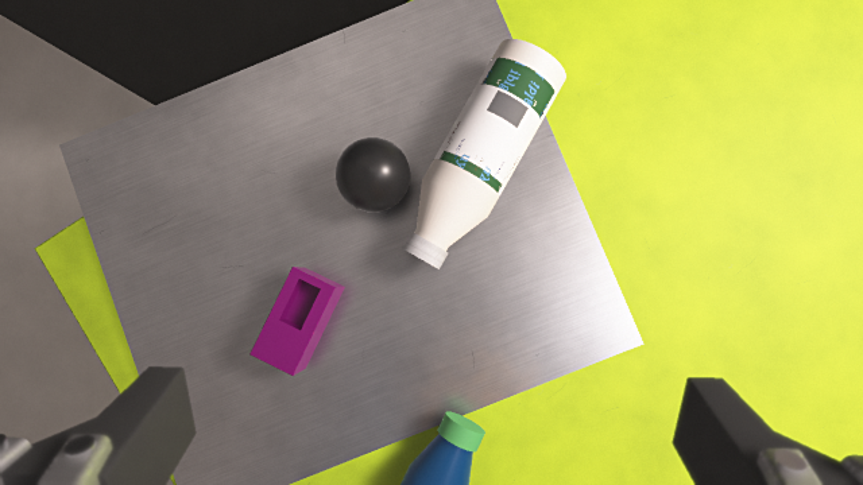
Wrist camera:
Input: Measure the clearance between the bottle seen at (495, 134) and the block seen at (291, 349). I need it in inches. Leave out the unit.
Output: 2.1
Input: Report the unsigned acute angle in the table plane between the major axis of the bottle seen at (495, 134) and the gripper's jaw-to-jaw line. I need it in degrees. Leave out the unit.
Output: 61
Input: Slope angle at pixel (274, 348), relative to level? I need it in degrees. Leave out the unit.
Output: 0
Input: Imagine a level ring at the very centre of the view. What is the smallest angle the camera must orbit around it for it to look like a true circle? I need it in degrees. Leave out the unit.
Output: 5
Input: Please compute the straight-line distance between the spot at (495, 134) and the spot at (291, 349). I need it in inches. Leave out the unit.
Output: 7.9
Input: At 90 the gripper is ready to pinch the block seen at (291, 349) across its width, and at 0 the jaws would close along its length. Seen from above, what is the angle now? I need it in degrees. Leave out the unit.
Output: 66
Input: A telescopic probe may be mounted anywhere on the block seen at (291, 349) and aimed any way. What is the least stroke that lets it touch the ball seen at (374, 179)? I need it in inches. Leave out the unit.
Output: 2.2
